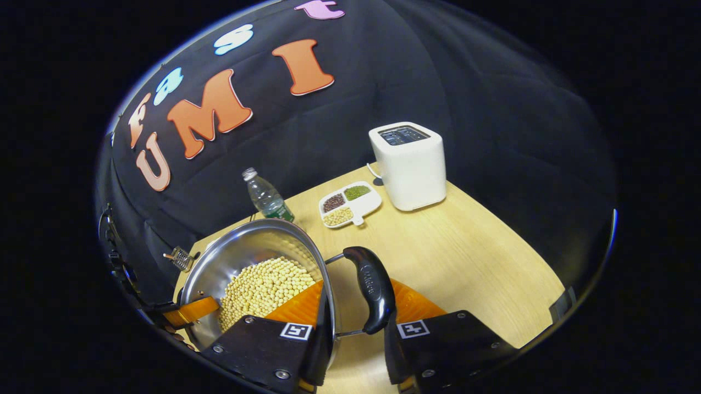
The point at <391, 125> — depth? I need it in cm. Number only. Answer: 41.9
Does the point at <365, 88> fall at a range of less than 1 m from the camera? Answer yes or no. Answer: yes
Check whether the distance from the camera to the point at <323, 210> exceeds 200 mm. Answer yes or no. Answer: yes
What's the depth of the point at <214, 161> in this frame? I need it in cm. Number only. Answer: 48.2
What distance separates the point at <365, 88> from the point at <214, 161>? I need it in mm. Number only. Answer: 617
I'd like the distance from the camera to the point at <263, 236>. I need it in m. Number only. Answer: 0.208
